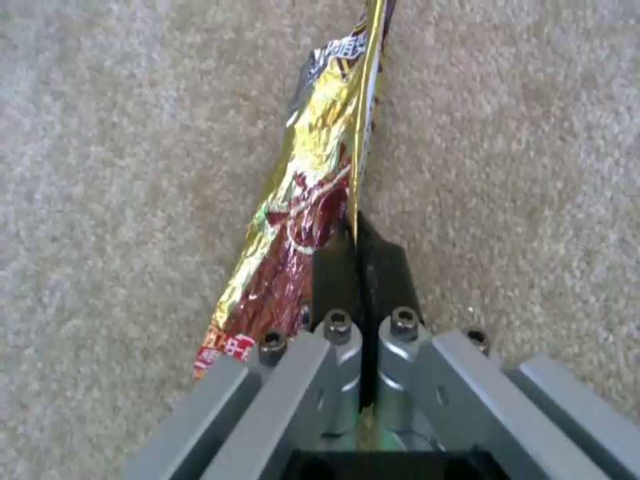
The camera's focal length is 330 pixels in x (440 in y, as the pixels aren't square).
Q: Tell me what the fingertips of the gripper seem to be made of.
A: Black rubber or plastic
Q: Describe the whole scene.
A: A gripper with grey arms and black fingertips is closed on a shiny gold and red food wrapper. The wrapper is held above a plain beige-grey carpet. Nothing else is on the visible floor.
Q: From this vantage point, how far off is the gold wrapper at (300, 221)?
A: around 14 centimeters
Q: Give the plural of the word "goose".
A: Geese
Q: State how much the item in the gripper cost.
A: I can't tell its cost from the photo.
